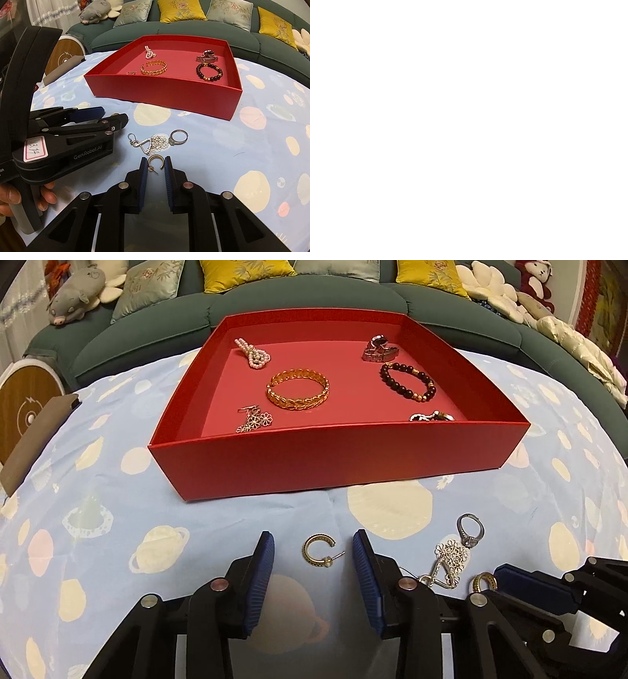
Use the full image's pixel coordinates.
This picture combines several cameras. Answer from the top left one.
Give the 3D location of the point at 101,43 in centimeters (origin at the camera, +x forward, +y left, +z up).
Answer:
(93.4, 48.2, 74.9)

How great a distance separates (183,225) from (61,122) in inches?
6.99

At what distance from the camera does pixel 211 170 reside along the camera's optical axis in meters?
0.12

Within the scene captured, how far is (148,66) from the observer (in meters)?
0.28

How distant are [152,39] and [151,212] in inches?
15.56

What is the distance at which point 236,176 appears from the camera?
0.11 meters

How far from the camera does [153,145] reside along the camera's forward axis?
0.15 meters

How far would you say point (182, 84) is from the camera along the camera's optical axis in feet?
0.46

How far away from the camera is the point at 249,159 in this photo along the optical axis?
4.50 inches

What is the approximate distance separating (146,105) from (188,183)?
0.452ft

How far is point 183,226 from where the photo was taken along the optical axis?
8.8 centimetres

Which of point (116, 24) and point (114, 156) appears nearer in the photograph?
point (114, 156)

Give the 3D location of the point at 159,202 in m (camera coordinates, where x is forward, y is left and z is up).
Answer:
(0.106, -0.004, -0.072)

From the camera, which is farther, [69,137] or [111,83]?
[111,83]

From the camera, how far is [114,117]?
0.493 ft

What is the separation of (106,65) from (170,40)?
19.5 cm

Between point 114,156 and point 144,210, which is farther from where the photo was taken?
point 114,156
